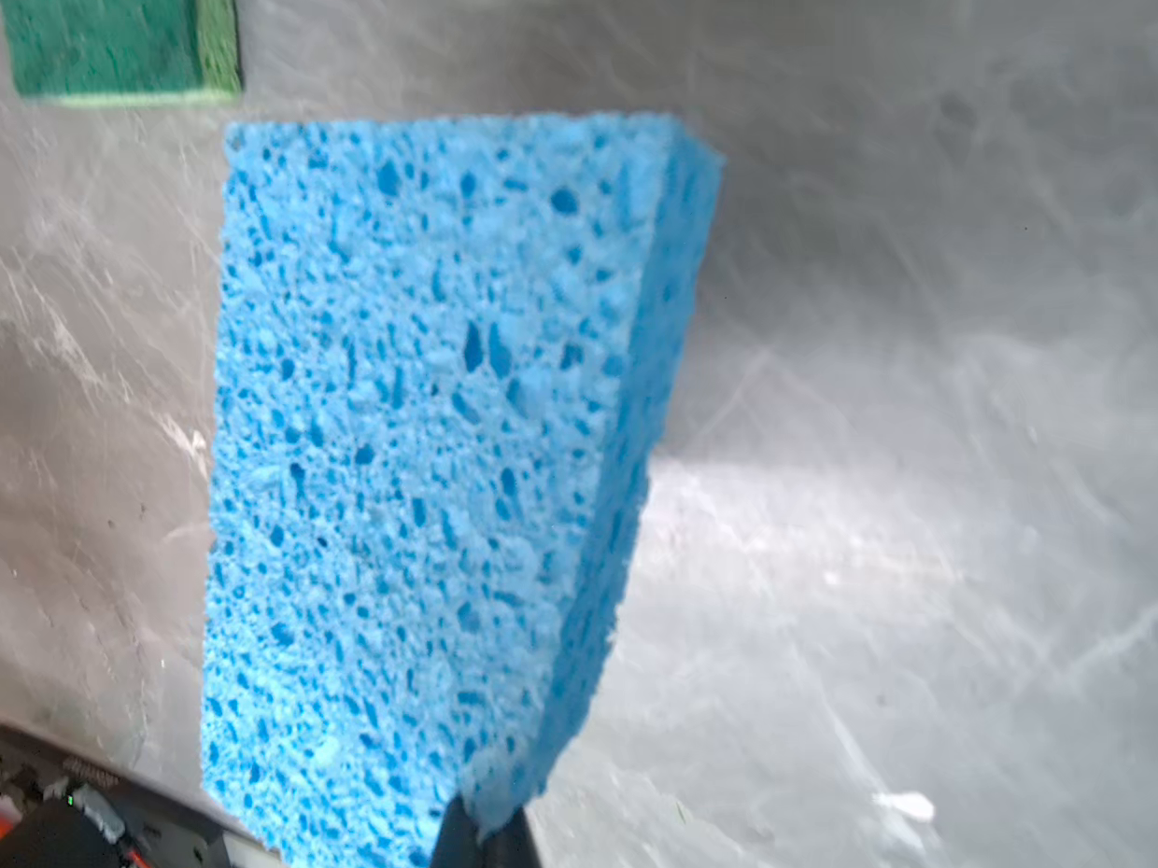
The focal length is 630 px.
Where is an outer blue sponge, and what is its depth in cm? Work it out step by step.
Location: (459, 270)
Endpoints: (442, 811), (475, 119)
Span in pixels = sqrt((475 - 442)**2 + (811 - 119)**2) = 693 px
True span ~ 8.5 cm
Depth = focal length * true span / span in pixels = 630 * 8.5 / 693 = 7.7 cm
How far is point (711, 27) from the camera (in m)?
0.13
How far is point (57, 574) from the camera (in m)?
0.31
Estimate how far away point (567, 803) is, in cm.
22.1
